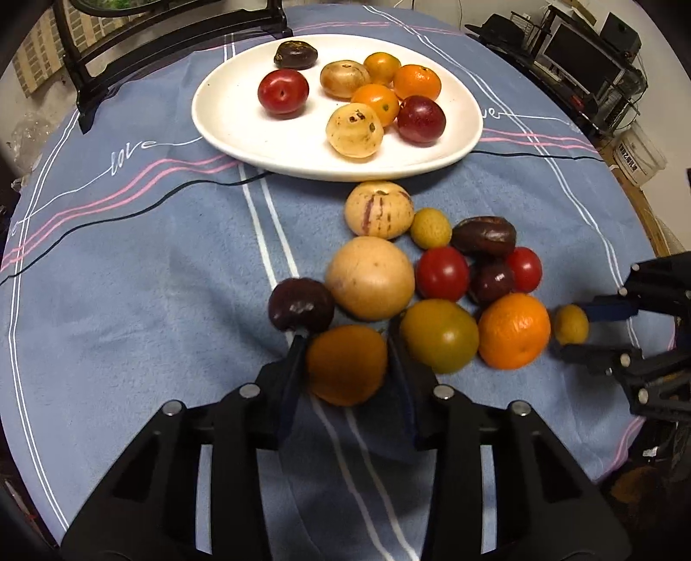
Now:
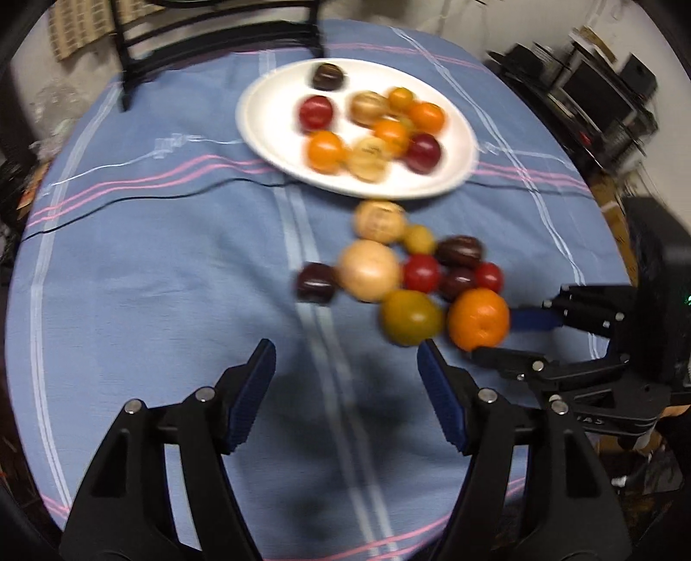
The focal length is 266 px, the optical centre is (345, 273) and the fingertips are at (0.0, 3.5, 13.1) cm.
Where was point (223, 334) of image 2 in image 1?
[191, 383]
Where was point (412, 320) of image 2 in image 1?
[444, 340]
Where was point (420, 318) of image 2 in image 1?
[453, 336]
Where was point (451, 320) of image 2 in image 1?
[488, 333]
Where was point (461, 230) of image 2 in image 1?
[478, 209]
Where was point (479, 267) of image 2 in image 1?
[513, 255]
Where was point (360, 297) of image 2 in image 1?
[363, 315]
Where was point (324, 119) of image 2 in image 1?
[291, 95]
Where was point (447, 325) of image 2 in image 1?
[483, 340]
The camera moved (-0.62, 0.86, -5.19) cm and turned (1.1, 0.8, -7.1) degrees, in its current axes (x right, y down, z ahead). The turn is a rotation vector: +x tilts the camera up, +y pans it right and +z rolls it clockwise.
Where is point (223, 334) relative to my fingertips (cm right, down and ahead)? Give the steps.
Match in image 1: (191, 383)
Lens distortion: too large to triangulate
Depth ≈ 16.6 cm
Right of the camera ≈ -8.4 cm
Down from the camera ≈ 4.2 cm
From the fingertips = (right, down, depth) - fingertips = (-8.4, 4.2, 16.6) - (0.0, 3.5, 13.1) = (-8.4, 0.7, 3.5) cm
Between the fingers? no
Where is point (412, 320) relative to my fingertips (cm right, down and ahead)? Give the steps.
Match in image 1: (444, 340)
Lens distortion: too large to triangulate
Depth ≈ 16.2 cm
Right of the camera ≈ 4.3 cm
Down from the camera ≈ 2.9 cm
From the fingertips = (right, down, depth) - fingertips = (4.3, 2.9, 16.2) - (0.0, 3.5, 13.1) = (4.3, -0.6, 3.1) cm
Between the fingers? no
